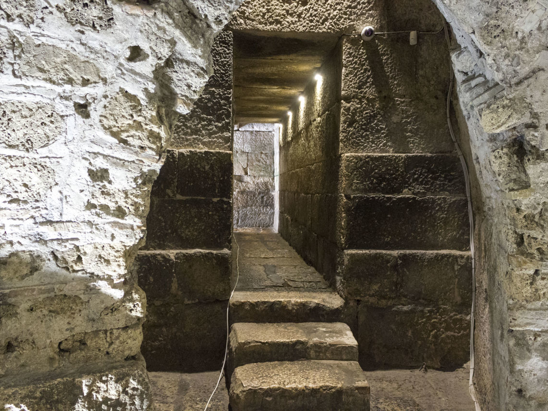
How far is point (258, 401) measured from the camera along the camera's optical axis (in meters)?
2.41

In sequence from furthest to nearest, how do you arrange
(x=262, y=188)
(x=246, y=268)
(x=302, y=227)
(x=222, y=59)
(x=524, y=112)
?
(x=262, y=188) → (x=302, y=227) → (x=246, y=268) → (x=222, y=59) → (x=524, y=112)

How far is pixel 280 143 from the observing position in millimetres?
7347

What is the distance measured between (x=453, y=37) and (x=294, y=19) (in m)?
1.10

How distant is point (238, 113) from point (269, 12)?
3.42 metres

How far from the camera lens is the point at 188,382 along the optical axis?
3.01 metres

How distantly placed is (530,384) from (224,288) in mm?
1878

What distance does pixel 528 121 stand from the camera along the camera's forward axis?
1.99 meters

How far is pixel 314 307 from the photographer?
10.2 ft

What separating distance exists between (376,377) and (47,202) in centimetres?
254

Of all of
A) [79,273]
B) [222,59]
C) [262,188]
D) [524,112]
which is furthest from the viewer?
[262,188]

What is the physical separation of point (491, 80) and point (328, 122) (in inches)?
62.5

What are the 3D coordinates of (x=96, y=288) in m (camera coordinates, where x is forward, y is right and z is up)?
(1.55, -0.62, -0.29)

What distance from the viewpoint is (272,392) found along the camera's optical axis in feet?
7.92

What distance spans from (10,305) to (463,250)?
273 centimetres

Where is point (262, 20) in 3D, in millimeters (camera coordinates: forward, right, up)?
(3119, -82, 1306)

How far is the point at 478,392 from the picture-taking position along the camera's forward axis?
9.39ft

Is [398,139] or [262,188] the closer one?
[398,139]

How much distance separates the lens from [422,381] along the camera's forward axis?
10.00ft

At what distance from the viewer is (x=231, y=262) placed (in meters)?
3.21

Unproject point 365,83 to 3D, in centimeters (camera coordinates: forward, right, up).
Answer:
(312, 65, 87)

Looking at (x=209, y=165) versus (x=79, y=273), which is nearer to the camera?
(x=79, y=273)
